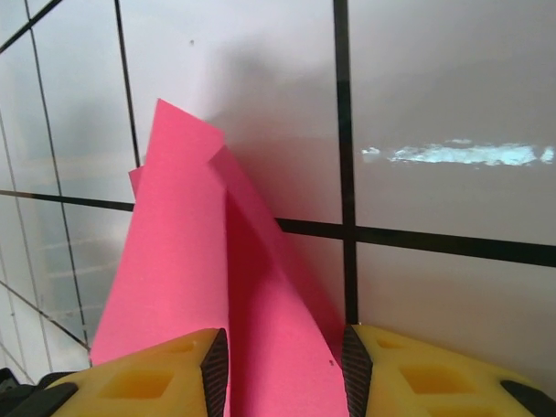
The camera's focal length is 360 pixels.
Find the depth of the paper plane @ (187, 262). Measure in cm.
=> Around 13.6cm
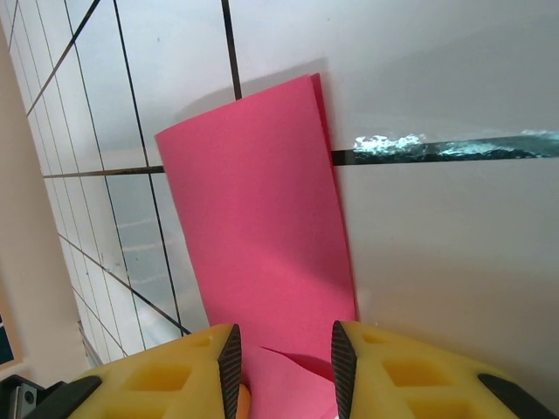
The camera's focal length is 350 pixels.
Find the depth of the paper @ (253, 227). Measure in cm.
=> Around 12.6cm
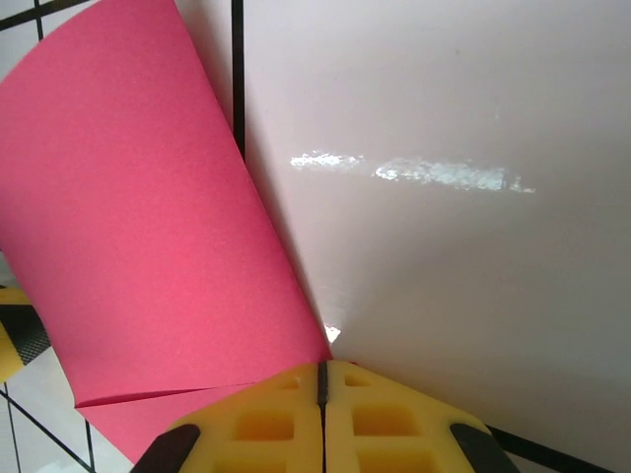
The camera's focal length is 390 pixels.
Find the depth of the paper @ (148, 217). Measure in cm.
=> Around 10.6cm
